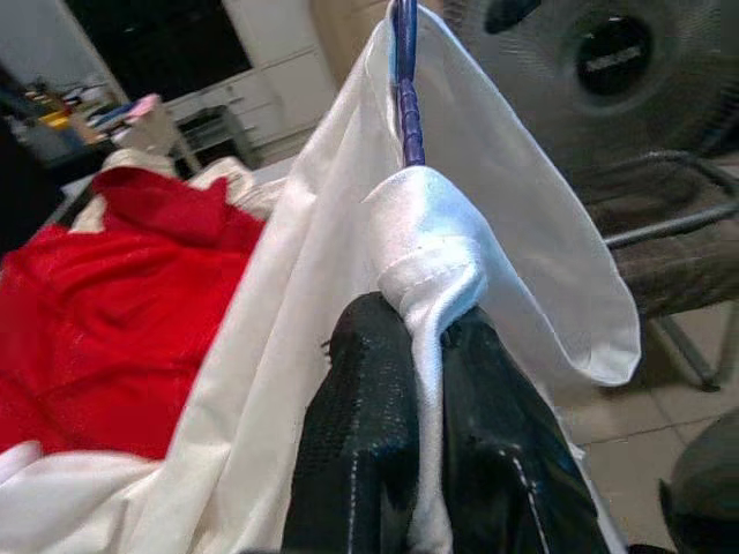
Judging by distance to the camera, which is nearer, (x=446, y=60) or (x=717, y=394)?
(x=446, y=60)

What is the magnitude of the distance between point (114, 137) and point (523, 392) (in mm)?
1378

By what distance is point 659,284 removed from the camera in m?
0.748

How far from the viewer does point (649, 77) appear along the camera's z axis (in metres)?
0.617

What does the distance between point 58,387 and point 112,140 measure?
0.913 m

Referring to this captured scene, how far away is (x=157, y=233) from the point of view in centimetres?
43.6

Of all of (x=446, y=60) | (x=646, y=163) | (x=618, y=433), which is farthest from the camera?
(x=618, y=433)

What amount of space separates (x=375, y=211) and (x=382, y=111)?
5.7 cm

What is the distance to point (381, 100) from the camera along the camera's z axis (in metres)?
0.132

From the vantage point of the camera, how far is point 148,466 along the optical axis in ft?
0.960

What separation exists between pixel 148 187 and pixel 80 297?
141 mm

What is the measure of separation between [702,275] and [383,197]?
834 mm

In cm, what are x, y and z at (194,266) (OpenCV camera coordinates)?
(-14.7, -0.9, 38.5)

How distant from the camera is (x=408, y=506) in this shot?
6.1 centimetres

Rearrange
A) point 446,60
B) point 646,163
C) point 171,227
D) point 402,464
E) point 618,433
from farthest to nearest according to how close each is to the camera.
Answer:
point 618,433 → point 646,163 → point 171,227 → point 446,60 → point 402,464

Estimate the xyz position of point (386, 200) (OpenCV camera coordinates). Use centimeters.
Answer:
(0.2, -1.4, 8.4)

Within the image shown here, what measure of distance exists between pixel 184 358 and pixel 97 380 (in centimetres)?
6.5

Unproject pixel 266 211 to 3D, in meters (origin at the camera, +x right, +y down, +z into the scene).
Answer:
(-0.117, -0.072, 0.512)

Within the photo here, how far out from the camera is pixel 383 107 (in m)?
0.131

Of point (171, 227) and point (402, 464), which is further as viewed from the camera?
point (171, 227)

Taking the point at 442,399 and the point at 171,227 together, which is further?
the point at 171,227

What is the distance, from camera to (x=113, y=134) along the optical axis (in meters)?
1.227

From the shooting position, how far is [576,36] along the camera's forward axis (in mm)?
598
